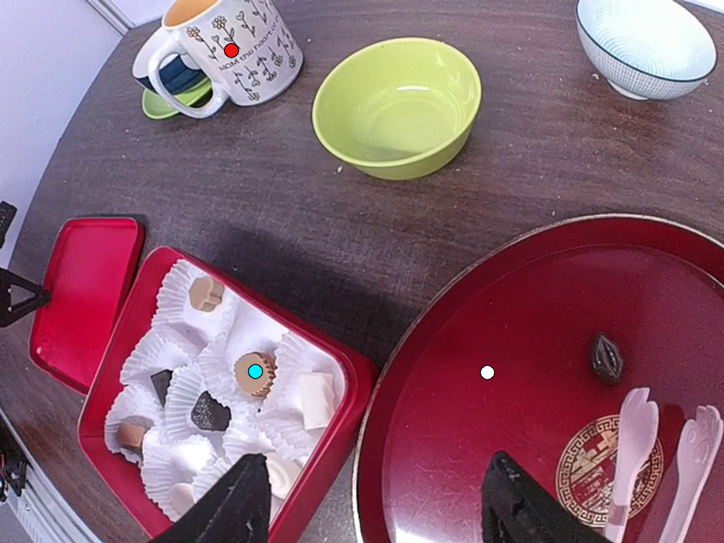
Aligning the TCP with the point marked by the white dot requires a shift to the right.
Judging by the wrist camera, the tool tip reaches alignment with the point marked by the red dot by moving up.
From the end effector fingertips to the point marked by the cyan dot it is 16.6 centimetres.
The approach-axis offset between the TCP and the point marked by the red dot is 25.3 centimetres.
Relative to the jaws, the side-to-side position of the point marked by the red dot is 11.4 centimetres left.
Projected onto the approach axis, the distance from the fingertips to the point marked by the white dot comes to 10.8 centimetres.
